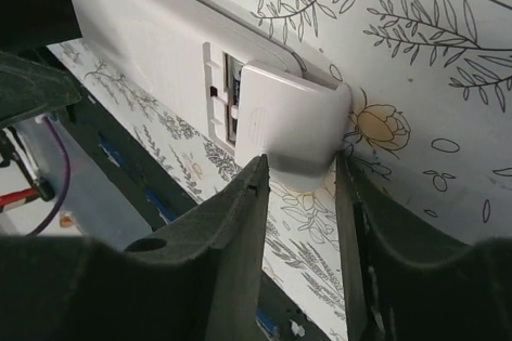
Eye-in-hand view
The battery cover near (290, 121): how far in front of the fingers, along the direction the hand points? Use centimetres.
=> The battery cover near (290, 121) is 0.5 cm ahead.
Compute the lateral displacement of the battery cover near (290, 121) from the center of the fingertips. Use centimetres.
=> 0.4 cm left, more or less.
